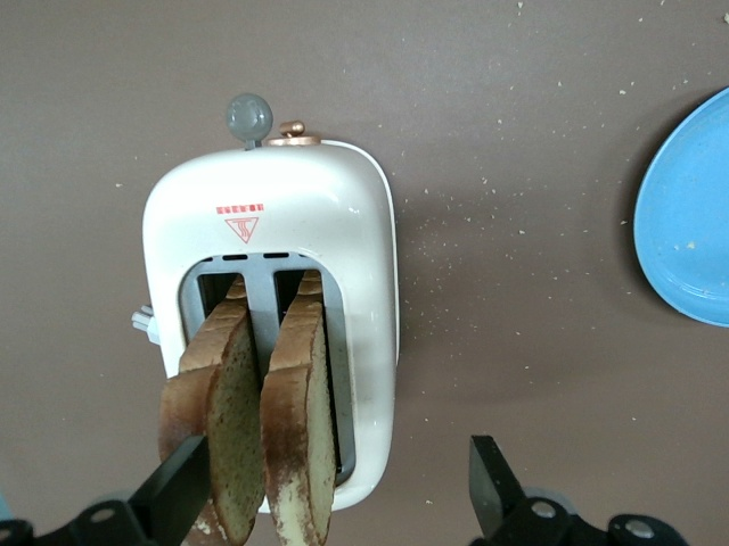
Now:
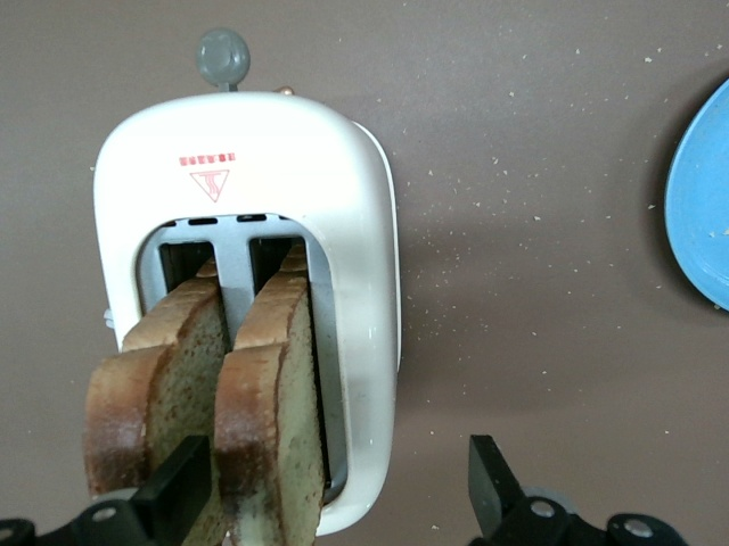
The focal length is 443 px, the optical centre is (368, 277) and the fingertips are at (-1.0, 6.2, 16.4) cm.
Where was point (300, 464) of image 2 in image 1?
[320, 456]
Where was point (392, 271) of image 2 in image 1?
[392, 291]
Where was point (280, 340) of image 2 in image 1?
[305, 362]
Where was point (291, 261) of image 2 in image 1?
[306, 284]
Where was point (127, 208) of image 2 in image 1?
[171, 246]
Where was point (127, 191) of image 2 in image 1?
[171, 233]
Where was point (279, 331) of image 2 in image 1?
[304, 355]
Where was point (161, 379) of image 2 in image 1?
[213, 394]
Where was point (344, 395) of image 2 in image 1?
[353, 398]
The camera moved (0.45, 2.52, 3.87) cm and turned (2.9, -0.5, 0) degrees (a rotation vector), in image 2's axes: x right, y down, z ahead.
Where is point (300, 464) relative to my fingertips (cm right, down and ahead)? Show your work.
Match in image 1: (320, 456)
Lens distortion: small
Corrected for the turn = (320, 456) rotated by (-2.9, 0.5, 0) degrees = (323, 482)
Shift in x = 323 − 300 = 23 px
Pixels from centre = 323 − 368 = -45 px
Depth = (focal length × move right − pixels from centre × move ahead) ÷ shift = (443 × 0.45 − (-45) × 3.87) ÷ 23 = (199.35 − (-174.15)) ÷ 23 = 373.5 ÷ 23 = 16.2 cm
Right of the camera = (x − centre x) × depth ÷ focal length = (300 − 368) × 16.2 ÷ 443 = -2.5 cm
Down from the camera = (y − centre y) × depth ÷ focal length = (464 − 277) × 16.2 ÷ 443 = 6.8 cm
From the fingertips = (right, down, depth) − fingertips = (-2.5, 6.8, 16.2) − (-1.0, 6.2, 16.4) = (-1.5, 0.6, -0.2) cm
Between the fingers? yes
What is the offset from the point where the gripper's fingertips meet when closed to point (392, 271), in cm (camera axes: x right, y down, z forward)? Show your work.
Match in image 1: (392, 291)
Lens distortion: small
Corrected for the turn = (392, 291) rotated by (-2.9, 0.5, 0) degrees = (396, 314)
Shift in y = 314 − 271 = 43 px
Pixels from centre = 314 − 277 = 37 px
Depth = (focal length × move down − pixels from centre × move ahead) ÷ shift = (443 × 2.52 − 37 × 3.87) ÷ 43 = (1116.36 − 143.19) ÷ 43 = 973.17 ÷ 43 = 22.6 cm
Right of the camera = (x − centre x) × depth ÷ focal length = (392 − 368) × 22.6 ÷ 443 = 1.2 cm
Down from the camera = (y − centre y) × depth ÷ focal length = (271 − 277) × 22.6 ÷ 443 = -0.3 cm
From the fingertips = (right, down, depth) − fingertips = (1.2, -0.3, 22.6) − (-1.0, 6.2, 16.4) = (2.2, -6.5, 6.2) cm
Between the fingers? no
